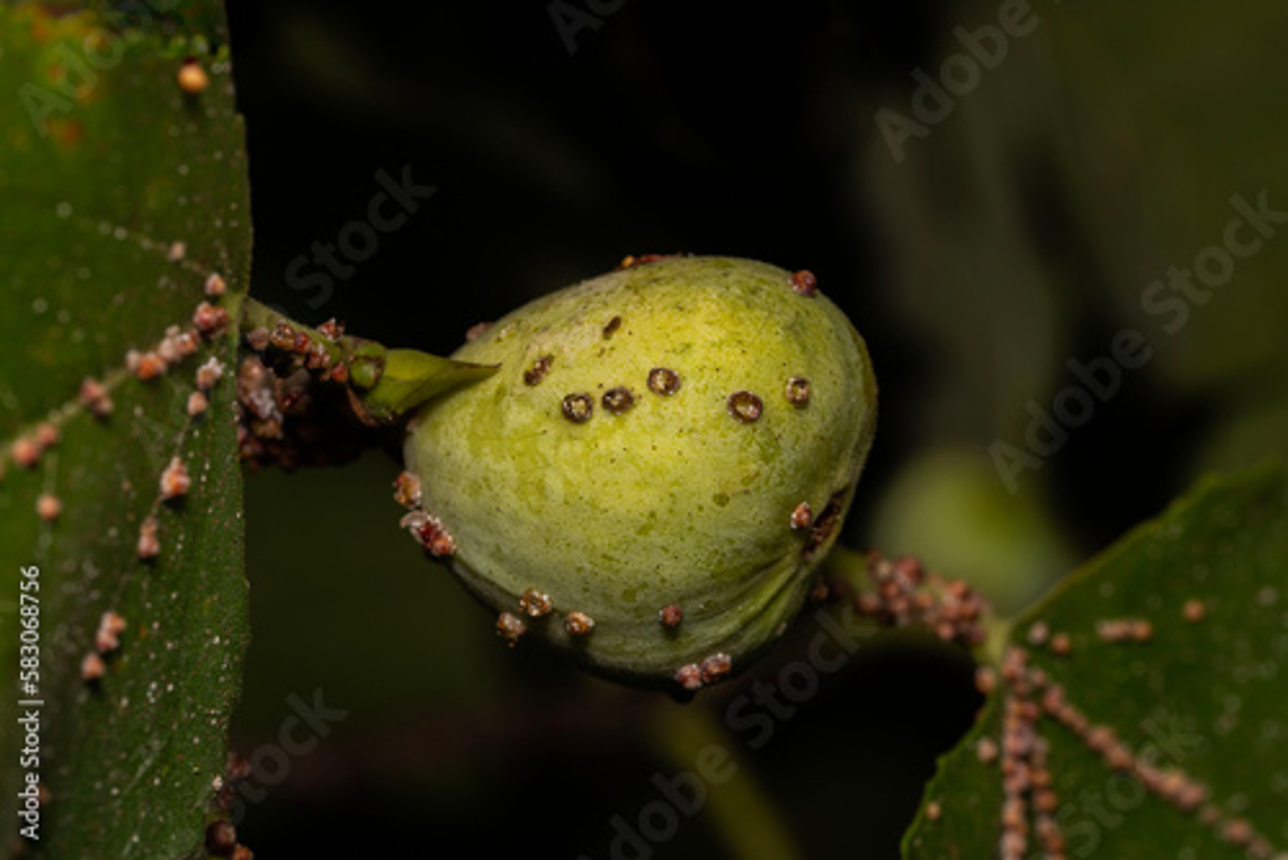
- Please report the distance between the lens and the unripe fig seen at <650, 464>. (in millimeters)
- Roughly 147 millimeters
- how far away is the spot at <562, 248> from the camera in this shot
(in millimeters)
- Roughly 213 millimeters
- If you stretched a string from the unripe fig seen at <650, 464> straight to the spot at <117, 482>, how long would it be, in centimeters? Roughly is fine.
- Roughly 3 centimeters
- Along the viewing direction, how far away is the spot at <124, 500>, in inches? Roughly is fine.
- Roughly 6 inches
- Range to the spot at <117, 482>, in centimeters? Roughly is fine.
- Roughly 14 centimeters
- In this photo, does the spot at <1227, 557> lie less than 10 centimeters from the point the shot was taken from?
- No
